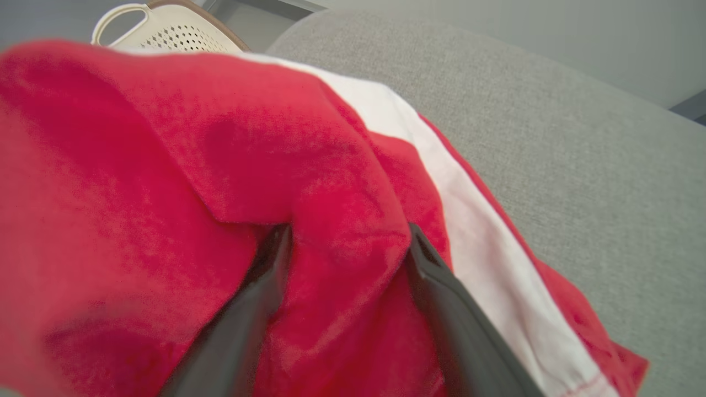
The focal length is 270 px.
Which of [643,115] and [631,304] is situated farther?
[643,115]

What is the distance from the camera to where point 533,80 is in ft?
0.625

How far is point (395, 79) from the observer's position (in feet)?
0.587

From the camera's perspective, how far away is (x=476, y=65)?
0.623ft

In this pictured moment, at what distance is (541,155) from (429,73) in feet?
0.298

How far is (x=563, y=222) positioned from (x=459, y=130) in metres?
0.083

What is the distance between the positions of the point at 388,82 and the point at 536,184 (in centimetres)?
11.3

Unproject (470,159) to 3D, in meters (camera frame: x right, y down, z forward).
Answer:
(0.071, -0.032, 0.163)

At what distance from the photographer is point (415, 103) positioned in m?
0.173

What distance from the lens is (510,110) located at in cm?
17.8

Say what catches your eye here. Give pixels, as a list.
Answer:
- cream perforated basket [166, 30]
- garment [166, 166]

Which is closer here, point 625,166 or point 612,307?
point 612,307

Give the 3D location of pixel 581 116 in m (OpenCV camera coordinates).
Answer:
(0.160, -0.067, 0.184)

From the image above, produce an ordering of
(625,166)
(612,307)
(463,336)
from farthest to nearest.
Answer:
(625,166) > (612,307) > (463,336)

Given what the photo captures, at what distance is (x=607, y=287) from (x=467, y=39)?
19.2cm

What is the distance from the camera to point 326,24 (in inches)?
7.78

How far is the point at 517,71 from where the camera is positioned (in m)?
0.192

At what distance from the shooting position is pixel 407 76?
0.181 m
